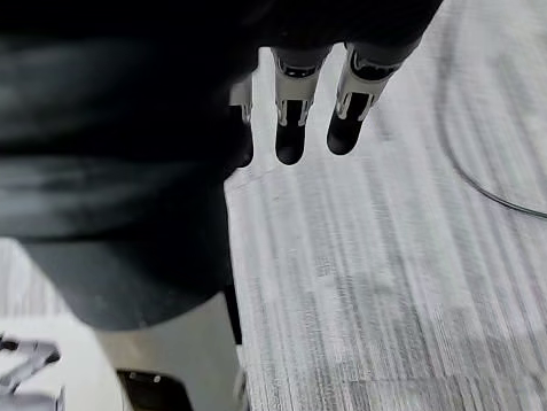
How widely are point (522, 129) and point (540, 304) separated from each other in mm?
249

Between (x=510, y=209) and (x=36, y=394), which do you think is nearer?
(x=510, y=209)

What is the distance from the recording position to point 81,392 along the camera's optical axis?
89.9 centimetres

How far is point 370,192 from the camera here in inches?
24.45

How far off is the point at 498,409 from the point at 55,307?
4.649 ft

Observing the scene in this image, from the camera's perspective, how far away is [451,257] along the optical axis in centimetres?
53.2

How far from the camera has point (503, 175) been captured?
515 mm

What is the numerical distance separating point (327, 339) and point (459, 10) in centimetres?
61.0

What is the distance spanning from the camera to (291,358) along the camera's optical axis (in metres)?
0.66

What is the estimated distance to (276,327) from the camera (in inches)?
27.21

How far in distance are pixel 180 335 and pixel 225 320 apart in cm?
1.2

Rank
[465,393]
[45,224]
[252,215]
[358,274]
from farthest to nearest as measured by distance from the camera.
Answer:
[252,215] → [358,274] → [465,393] → [45,224]

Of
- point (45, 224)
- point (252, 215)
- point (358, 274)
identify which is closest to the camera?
point (45, 224)

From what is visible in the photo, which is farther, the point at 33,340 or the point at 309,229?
the point at 33,340

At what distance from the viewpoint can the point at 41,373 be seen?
84.4 centimetres

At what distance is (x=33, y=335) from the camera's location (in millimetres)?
868

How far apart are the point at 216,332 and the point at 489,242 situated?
21.39 inches

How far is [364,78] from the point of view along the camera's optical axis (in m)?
0.13

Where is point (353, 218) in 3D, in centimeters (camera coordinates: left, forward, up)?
(-14.6, 63.2, -2.4)

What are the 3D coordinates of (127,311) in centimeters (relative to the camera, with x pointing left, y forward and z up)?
(2.8, 6.5, -2.0)

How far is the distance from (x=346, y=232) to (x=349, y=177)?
0.10 m

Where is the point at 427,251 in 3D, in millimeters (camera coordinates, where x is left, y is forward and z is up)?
(-244, 553, -74)

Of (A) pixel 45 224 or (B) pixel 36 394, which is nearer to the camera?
(A) pixel 45 224
